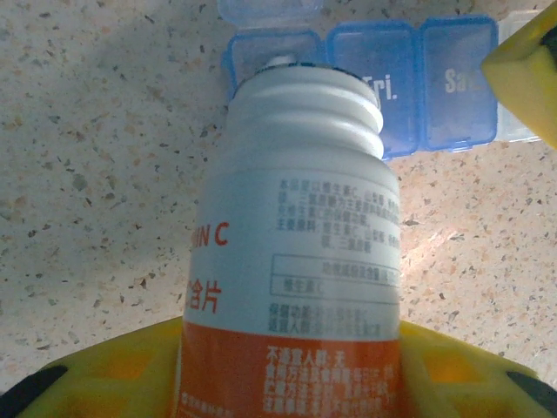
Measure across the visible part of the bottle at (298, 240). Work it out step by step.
Real size ≈ 4.1 cm
Edges: (192, 240), (399, 240)
Size in the image = 399 - 192 = 207 px
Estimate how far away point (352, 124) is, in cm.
6.8
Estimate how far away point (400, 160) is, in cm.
12.9
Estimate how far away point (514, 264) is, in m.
0.15
